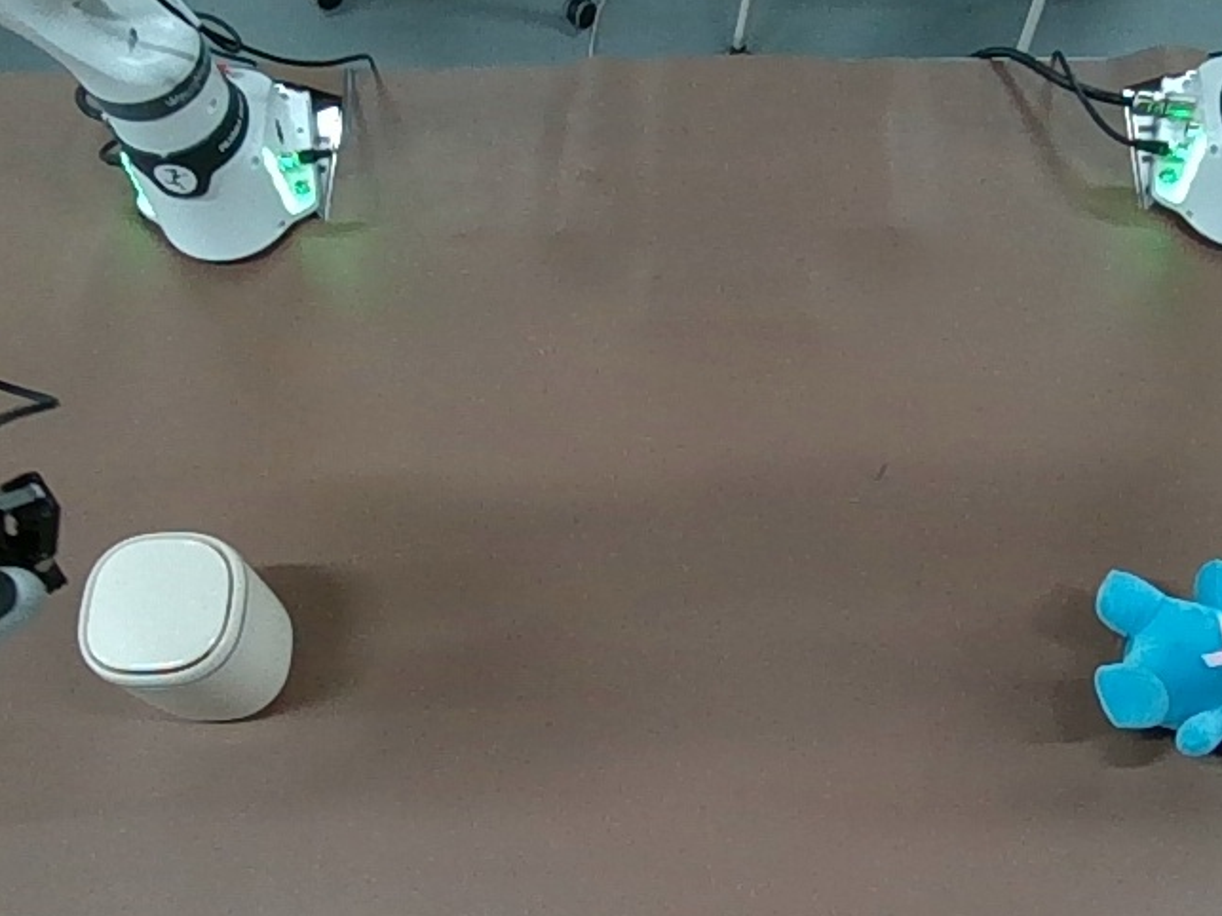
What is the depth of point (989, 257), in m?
1.286
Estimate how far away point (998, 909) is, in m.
1.048
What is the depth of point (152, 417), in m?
1.233
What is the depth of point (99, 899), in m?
1.067
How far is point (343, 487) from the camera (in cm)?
120.4
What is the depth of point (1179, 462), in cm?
119.0
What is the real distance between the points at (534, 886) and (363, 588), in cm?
32.6
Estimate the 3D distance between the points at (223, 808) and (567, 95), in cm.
82.2
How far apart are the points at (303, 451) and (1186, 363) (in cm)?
86.4
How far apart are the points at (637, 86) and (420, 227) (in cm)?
28.3
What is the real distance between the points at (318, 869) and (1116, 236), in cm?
99.1
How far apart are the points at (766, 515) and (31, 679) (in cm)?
68.8
